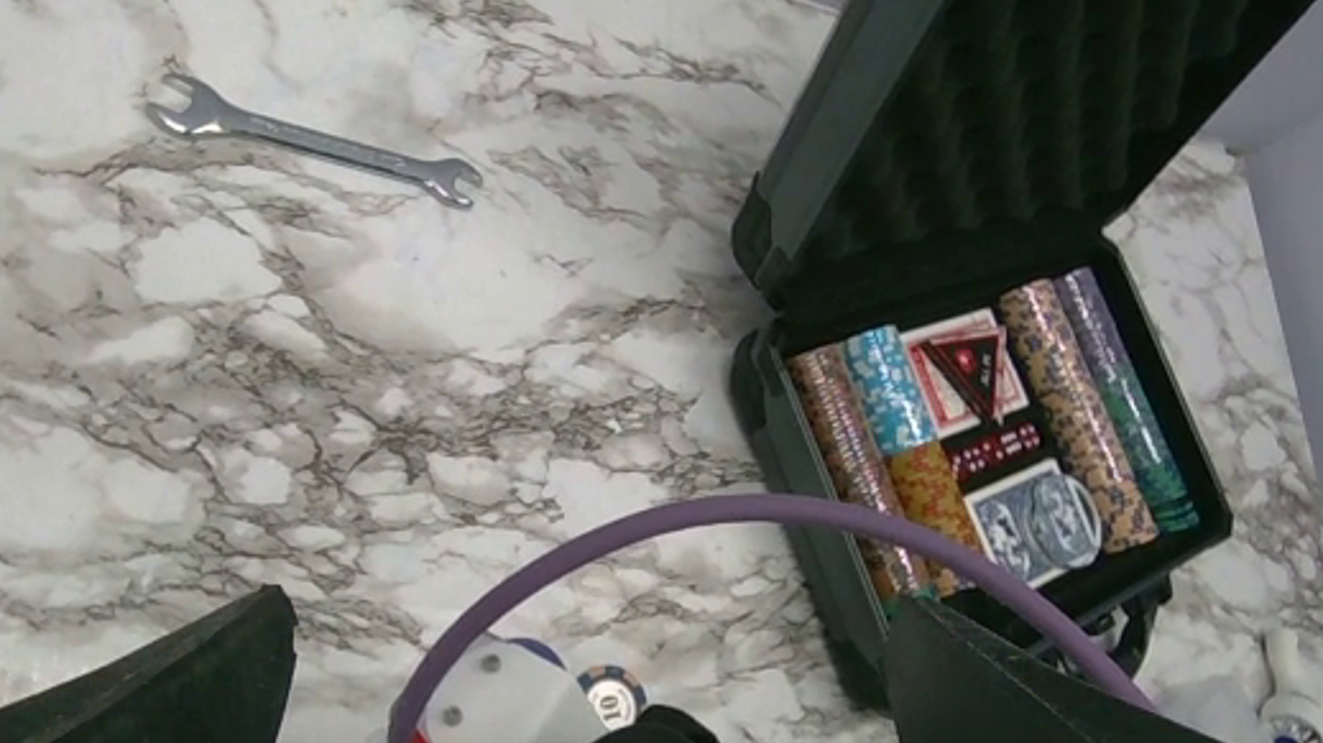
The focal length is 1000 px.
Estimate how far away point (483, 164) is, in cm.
50.6
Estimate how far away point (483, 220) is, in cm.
49.9
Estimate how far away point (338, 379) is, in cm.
44.4
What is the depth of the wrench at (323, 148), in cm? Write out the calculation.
Physical span ~ 12.8 cm
Opposite edges: (187, 106), (462, 192)
Span in the image = sqrt((462 - 187)**2 + (192 - 106)**2) = 288 px
Depth = focal length * physical span / span in the image = 1000 * 12.8 / 288 = 44.4 cm
